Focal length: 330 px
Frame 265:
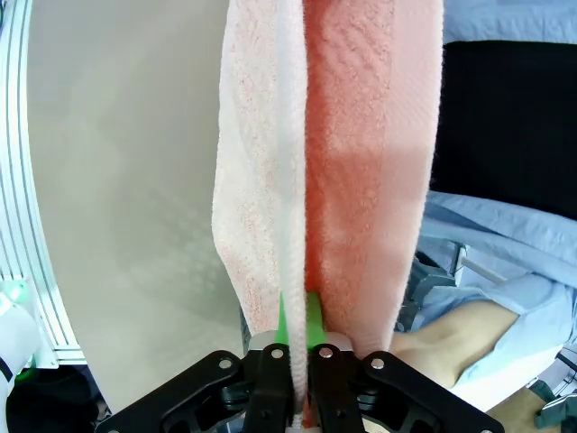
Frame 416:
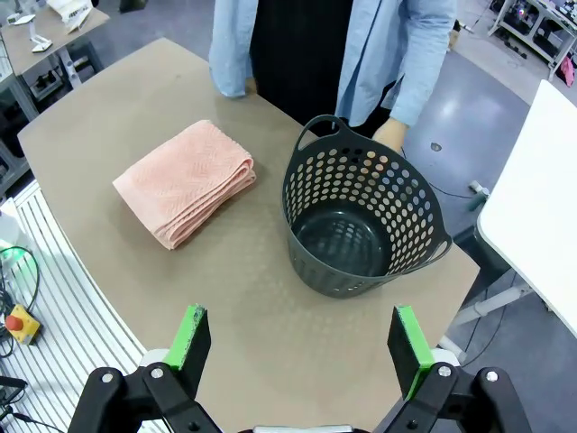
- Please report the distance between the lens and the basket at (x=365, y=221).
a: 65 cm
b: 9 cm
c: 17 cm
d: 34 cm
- a
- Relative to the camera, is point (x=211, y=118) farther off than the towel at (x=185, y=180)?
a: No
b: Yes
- b
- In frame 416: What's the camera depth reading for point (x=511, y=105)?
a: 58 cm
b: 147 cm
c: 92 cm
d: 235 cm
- d
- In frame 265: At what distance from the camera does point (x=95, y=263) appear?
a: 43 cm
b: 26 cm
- a
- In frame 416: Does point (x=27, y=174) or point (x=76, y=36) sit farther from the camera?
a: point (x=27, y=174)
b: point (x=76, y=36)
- a
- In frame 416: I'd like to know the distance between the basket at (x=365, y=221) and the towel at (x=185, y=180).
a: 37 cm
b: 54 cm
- a
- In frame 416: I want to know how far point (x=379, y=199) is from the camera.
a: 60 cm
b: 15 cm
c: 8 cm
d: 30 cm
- a
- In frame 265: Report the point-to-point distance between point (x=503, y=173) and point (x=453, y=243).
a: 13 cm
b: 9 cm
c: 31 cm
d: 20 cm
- a
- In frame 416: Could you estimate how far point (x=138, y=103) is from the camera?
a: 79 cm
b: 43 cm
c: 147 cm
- a
